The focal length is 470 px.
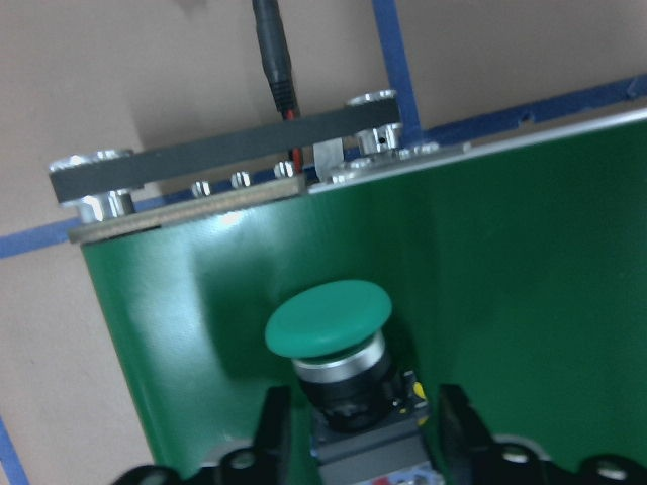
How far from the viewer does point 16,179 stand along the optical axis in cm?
21.7

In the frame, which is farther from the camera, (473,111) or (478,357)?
(473,111)

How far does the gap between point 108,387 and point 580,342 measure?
0.713 ft

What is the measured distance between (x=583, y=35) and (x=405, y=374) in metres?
0.176

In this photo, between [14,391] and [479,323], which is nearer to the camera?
[479,323]

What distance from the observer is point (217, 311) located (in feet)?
0.519

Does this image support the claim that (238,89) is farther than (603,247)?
Yes

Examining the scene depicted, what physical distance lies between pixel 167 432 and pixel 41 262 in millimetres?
116

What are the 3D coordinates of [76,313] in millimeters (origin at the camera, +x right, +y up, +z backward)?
(-123, -34, -231)

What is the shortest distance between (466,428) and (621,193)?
3.74 inches

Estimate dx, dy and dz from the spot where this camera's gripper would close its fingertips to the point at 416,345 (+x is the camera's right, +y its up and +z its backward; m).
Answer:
(0.019, 0.022, -0.003)

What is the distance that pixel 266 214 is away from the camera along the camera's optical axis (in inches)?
6.01

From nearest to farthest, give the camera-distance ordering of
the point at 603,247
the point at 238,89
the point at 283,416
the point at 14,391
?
the point at 283,416, the point at 603,247, the point at 238,89, the point at 14,391

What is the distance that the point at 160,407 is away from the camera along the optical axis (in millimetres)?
164

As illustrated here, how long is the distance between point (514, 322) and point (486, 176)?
0.052m

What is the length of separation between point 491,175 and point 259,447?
10.8cm

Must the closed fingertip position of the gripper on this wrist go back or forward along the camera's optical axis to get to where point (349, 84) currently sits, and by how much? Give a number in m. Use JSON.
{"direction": "forward", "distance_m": 0.054}

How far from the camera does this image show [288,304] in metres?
0.155

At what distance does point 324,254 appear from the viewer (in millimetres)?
156

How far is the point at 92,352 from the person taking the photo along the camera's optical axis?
0.235m

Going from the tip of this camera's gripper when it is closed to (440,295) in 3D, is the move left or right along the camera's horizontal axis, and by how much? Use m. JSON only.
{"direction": "right", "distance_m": 0.026}

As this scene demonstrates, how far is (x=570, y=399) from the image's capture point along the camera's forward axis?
16.9cm

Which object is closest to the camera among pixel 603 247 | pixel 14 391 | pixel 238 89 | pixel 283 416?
pixel 283 416

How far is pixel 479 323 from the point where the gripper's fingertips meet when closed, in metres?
0.051

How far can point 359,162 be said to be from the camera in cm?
16.3

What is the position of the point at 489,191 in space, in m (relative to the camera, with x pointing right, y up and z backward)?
(0.054, 0.017, -0.154)

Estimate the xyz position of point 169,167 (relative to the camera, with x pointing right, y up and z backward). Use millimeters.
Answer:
(-52, 26, -155)
